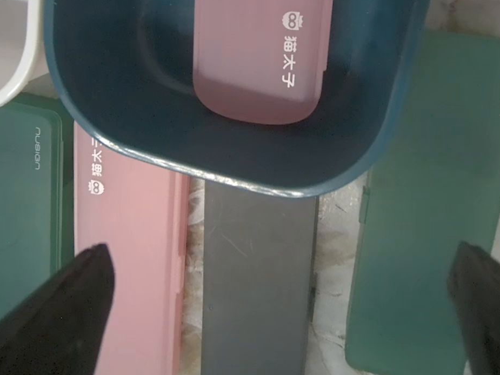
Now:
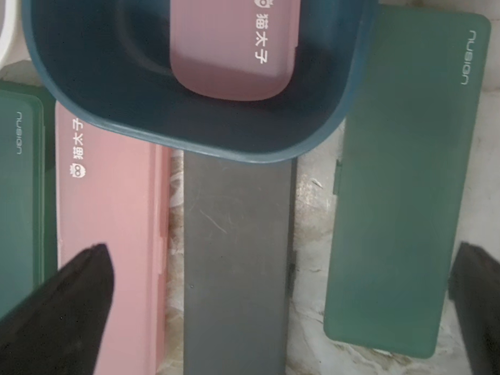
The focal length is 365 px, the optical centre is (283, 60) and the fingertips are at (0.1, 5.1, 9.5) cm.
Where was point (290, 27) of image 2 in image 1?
[318, 51]
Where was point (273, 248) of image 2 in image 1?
[294, 271]
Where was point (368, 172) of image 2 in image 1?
[398, 200]
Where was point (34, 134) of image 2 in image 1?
[53, 149]
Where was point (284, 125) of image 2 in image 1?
[310, 152]
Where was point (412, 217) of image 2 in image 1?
[442, 249]
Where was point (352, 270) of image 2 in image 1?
[377, 299]
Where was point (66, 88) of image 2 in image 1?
[84, 109]
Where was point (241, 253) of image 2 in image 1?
[261, 275]
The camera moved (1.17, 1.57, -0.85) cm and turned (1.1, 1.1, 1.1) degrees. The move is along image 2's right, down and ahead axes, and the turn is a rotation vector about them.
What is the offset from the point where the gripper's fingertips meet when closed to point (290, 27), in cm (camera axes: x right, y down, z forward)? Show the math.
Same point in image 1: (318, 51)
Lens distortion: small
With the camera's turn undone = (318, 51) rotated by (-1.1, -1.1, -1.1) degrees = (311, 57)
Parallax in y = 57 - 27 = 30 px
Pixels from centre = 57 - 60 = -3 px
Depth = (focal length * move down - pixels from centre * move ahead) / parallax = (365 * 1.57 - (-3) * (-0.85)) / 30 = (573.05 - 2.55) / 30 = 570.5 / 30 = 19.0 cm
Right of the camera = (x - centre x) * depth / focal length = (290 - 283) * 19.0 / 365 = 0.4 cm
Down from the camera = (y - centre y) * depth / focal length = (27 - 60) * 19.0 / 365 = -1.7 cm
Offset = (right, down, depth) - fingertips = (0.4, -1.7, 19.0) - (0.1, 5.1, 9.5) = (0.3, -6.8, 9.5) cm
Is that point where the fingertips would close? no
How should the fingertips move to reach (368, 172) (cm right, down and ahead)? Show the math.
Same point in image 1: (398, 200)
Lens distortion: small
With the camera's turn undone = (398, 200) rotated by (-1.1, -1.1, -1.1) degrees = (394, 205)
Parallax in y = 205 - 172 = 33 px
Pixels from centre = 205 - 60 = 145 px
Depth = (focal length * move down - pixels from centre * move ahead) / parallax = (365 * 1.57 - 145 * (-0.85)) / 33 = (573.05 - (-123.25)) / 33 = 696.3 / 33 = 21.1 cm
Right of the camera ~ 5.0 cm
Down from the camera ~ 6.0 cm
Offset = (right, down, depth) - fingertips = (5.0, 6.0, 21.1) - (0.1, 5.1, 9.5) = (4.9, 0.9, 11.6) cm
Is that point where the fingertips would close? no
